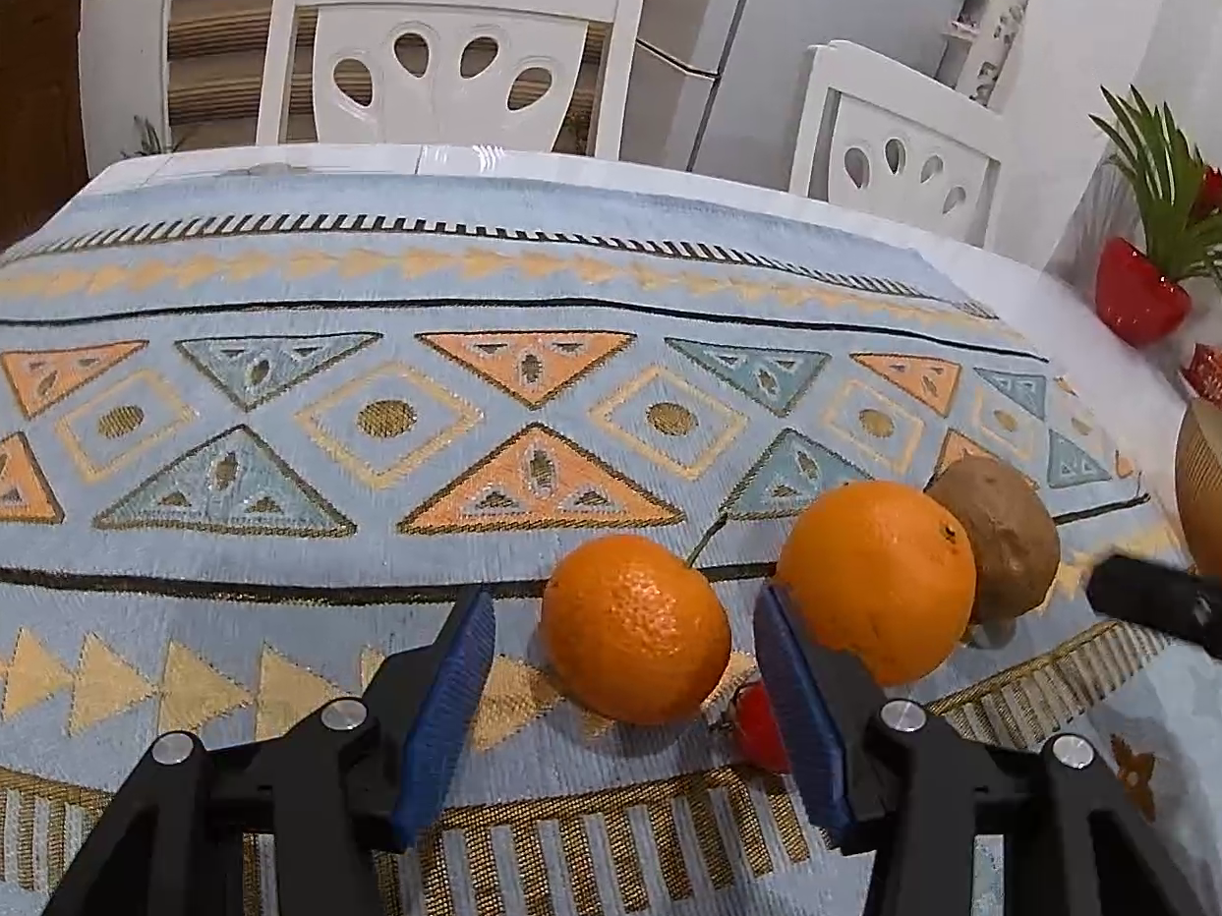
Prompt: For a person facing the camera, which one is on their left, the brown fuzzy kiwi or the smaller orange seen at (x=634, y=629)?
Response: the brown fuzzy kiwi

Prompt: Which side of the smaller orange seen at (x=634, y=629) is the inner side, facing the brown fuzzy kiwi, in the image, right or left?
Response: right

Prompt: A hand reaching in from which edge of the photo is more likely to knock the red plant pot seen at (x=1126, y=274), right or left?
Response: right

